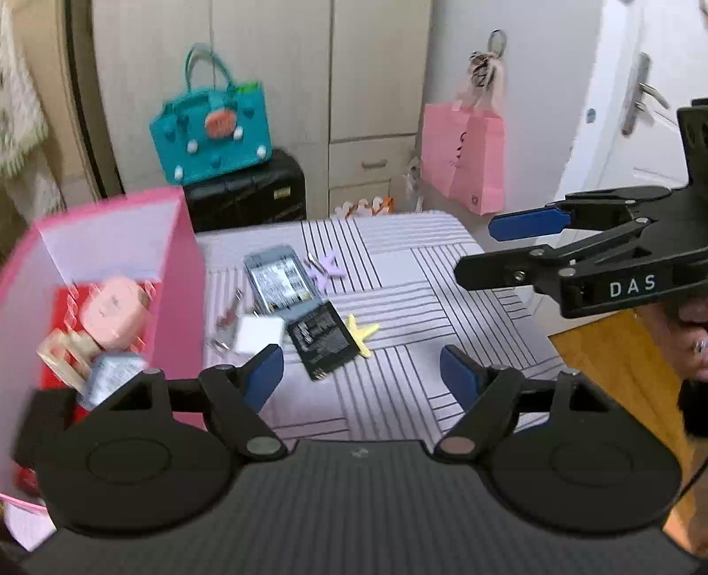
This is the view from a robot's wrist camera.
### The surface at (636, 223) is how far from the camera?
Approx. 11.8 centimetres

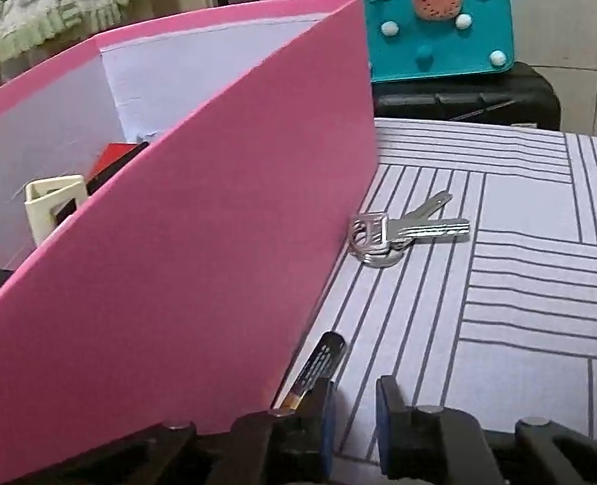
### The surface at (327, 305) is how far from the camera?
Approx. 21.1 centimetres

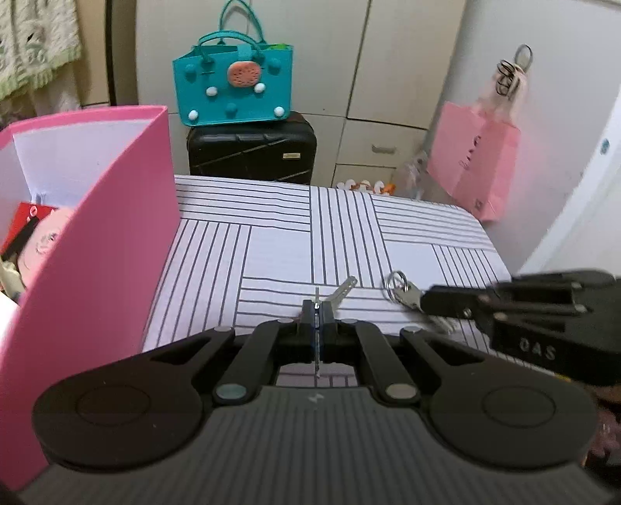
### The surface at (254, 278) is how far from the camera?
Approx. 22.1 centimetres

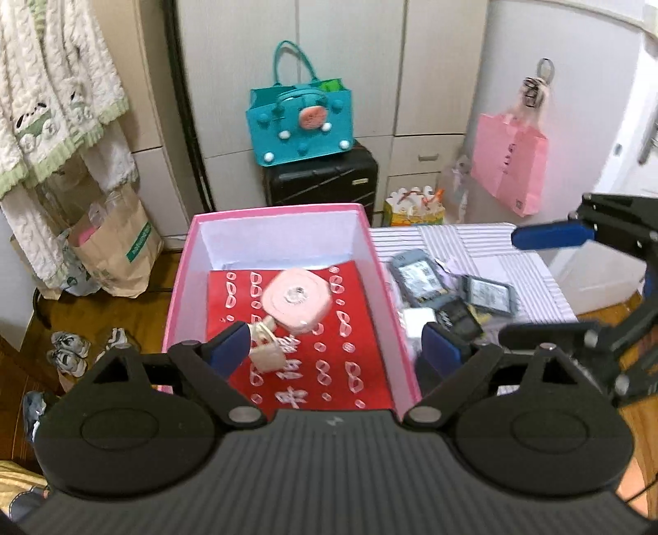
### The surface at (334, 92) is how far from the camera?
Approx. 76.6 centimetres

